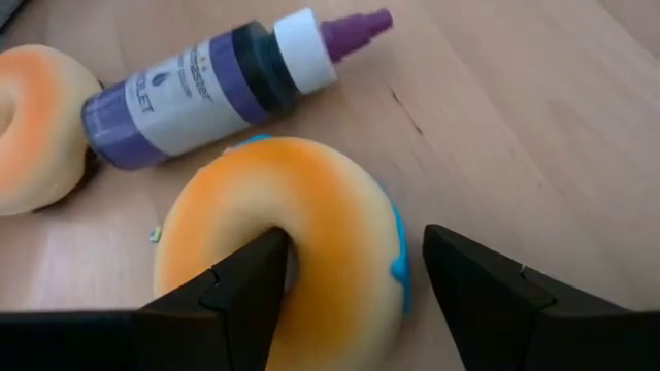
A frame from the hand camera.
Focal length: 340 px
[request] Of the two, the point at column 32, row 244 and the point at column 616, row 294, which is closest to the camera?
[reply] The point at column 616, row 294.
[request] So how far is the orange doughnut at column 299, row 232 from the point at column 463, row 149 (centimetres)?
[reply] 5.8 cm.
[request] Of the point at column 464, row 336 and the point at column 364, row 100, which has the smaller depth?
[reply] The point at column 464, row 336.
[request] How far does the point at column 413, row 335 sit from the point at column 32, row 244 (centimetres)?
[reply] 16.8 cm.
